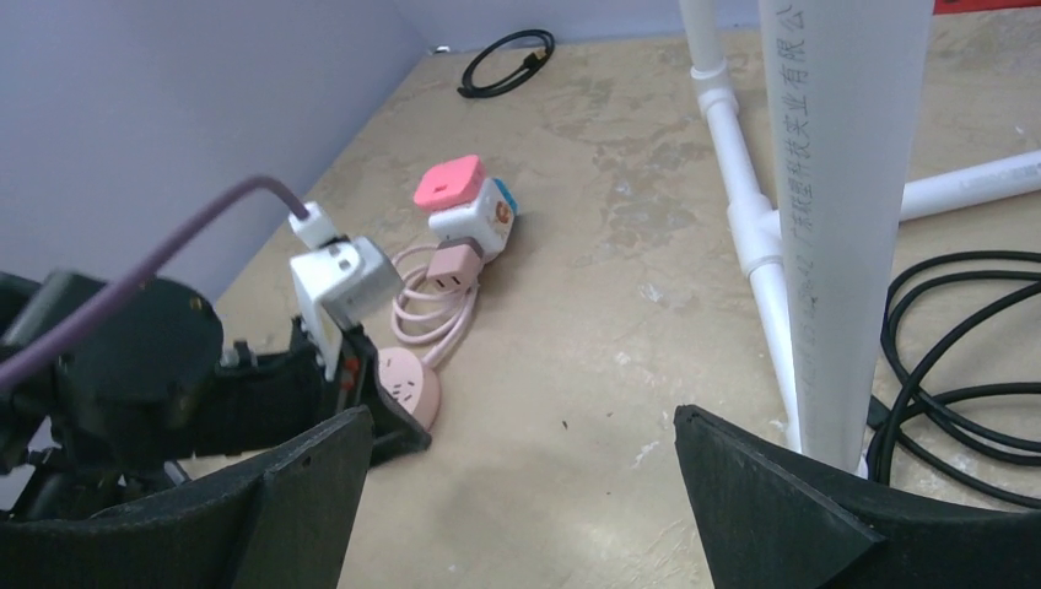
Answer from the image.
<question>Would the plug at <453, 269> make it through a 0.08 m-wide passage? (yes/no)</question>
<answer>yes</answer>
